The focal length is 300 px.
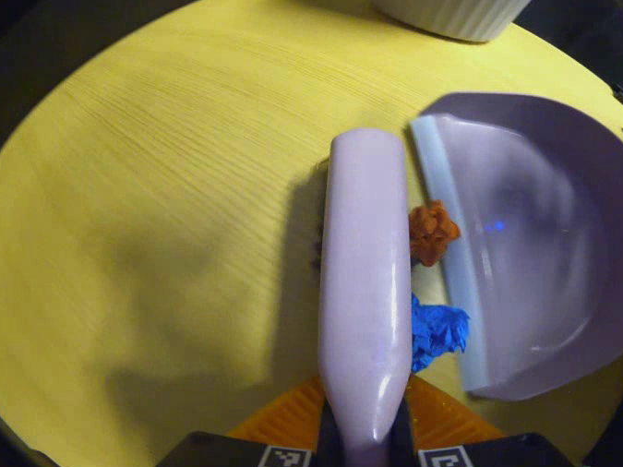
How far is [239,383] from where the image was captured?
0.150 m

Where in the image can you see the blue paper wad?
[437, 330]

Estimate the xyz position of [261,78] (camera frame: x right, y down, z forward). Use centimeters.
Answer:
(-4.4, -13.7, 20.1)

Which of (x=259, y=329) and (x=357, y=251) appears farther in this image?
(x=259, y=329)

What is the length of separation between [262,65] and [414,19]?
6.22 inches

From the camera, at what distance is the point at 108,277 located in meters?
0.168

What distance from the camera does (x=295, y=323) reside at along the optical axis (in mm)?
158

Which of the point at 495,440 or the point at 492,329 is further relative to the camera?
the point at 492,329

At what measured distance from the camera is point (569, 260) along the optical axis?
15.0 centimetres

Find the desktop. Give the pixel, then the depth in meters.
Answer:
[159, 181], 0.182 meters

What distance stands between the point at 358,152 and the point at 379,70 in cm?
13.0

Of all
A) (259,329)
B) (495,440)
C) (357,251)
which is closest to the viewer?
(495,440)

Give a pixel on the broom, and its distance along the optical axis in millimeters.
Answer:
[365,273], 110 millimeters

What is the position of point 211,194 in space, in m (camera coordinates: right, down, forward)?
(-0.063, -0.028, 0.178)

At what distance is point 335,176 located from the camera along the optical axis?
0.132m

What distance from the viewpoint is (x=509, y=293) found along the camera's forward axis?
15.0cm

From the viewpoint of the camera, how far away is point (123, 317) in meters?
0.162

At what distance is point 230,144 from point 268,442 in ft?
0.613

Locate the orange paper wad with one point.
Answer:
(432,233)

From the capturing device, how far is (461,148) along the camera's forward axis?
175mm

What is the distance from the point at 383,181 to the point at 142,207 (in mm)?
157
